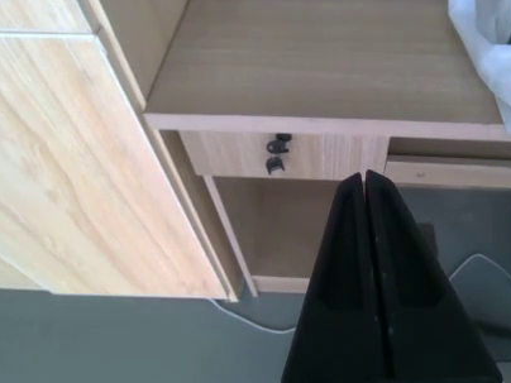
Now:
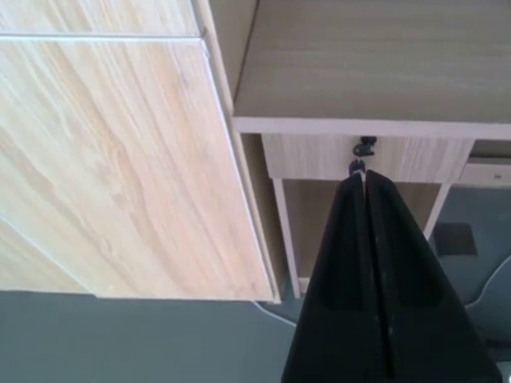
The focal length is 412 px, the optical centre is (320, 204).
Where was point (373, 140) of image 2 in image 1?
[289, 138]
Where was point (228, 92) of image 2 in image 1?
[137, 89]
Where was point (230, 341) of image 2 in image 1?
[185, 339]
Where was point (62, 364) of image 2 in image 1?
[16, 361]
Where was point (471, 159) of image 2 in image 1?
[391, 157]
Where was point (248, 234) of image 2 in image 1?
[185, 231]
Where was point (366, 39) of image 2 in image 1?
[287, 38]
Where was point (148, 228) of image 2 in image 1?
[86, 224]
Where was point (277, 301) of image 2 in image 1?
[234, 299]
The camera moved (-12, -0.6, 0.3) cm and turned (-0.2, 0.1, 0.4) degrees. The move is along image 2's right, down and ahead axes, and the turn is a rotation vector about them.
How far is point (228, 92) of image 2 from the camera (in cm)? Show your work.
Same point in image 1: (137, 89)
Lens distortion: small
Without the rotation = (137, 89) rotated by (0.2, -0.1, -0.4) degrees = (135, 89)
Parallax in x = 135 - 228 = -93 px
Pixels from centre = 135 - 320 = -185 px
Depth = (focal length * move right - pixels from centre * move ahead) / parallax = (412 * (-12) - (-185) * 0.3) / (-93) = (-4944 - (-55.5)) / (-93) = -4888.5 / (-93) = 52.6 cm
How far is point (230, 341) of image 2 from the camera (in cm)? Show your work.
Same point in image 1: (185, 339)
Lens distortion: small
Without the rotation = (185, 339) rotated by (0.2, -0.1, -0.4) degrees = (185, 338)
Parallax in x = 185 - 230 = -45 px
Pixels from centre = 185 - 320 = -135 px
Depth = (focal length * move right - pixels from centre * move ahead) / parallax = (412 * (-12) - (-135) * 0.3) / (-45) = (-4944 - (-40.5)) / (-45) = -4903.5 / (-45) = 109.0 cm
